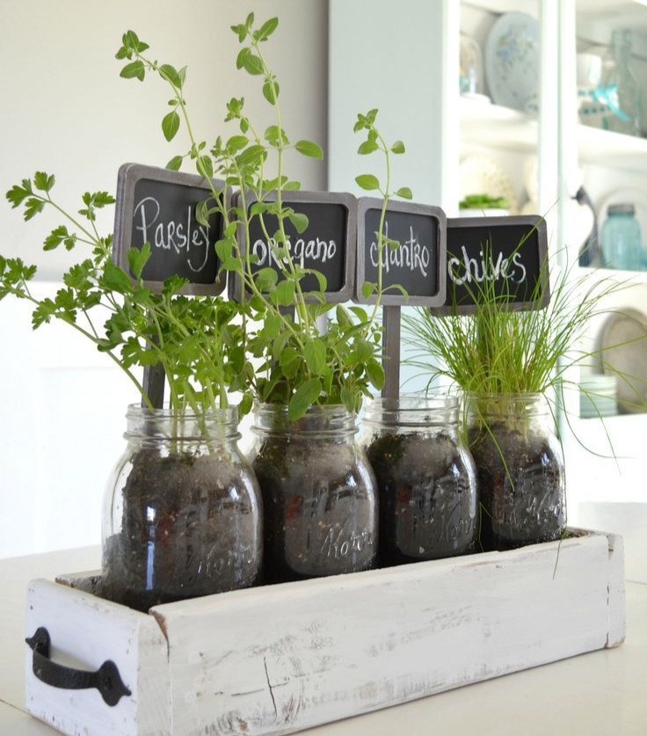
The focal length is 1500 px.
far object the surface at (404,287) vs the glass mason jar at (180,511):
The surface at (404,287).
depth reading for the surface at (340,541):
1039 mm.
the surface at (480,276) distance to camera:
1301 mm.
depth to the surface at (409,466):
1097 mm.
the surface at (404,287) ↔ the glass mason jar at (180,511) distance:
349 mm.
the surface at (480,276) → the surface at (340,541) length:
352 mm.
